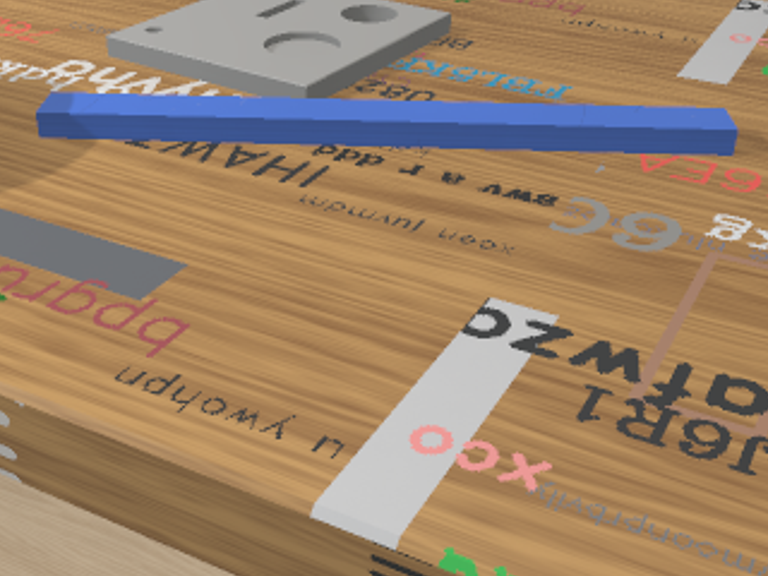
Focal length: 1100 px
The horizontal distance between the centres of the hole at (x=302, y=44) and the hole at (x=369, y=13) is 4.8 centimetres.
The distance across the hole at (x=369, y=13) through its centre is 2.4 centimetres.
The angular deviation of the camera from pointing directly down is 59 degrees.
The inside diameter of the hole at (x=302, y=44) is 3.0 centimetres.
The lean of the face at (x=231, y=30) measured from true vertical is 90 degrees.
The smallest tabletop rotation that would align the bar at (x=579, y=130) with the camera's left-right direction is 2 degrees.
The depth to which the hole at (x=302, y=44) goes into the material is 0.3 centimetres.
